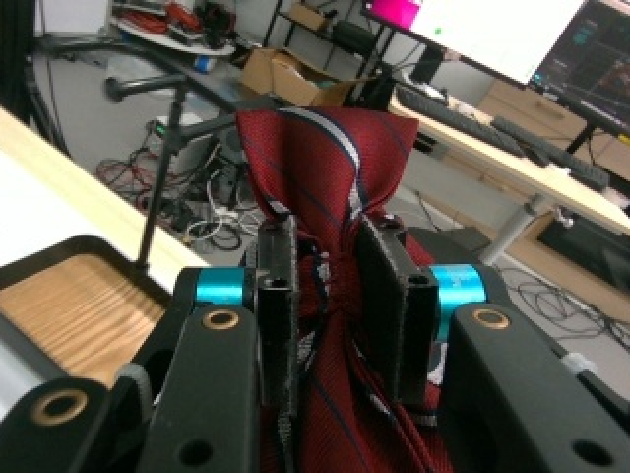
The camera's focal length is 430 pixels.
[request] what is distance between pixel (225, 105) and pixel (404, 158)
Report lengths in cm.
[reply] 14.3 cm
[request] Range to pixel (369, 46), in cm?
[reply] 271.9 cm
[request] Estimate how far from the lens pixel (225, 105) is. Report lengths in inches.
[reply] 9.2 in
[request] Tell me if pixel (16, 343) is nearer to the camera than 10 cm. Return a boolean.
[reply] false
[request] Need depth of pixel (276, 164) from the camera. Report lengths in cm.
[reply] 11.3 cm
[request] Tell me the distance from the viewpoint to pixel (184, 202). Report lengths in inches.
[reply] 59.6 in
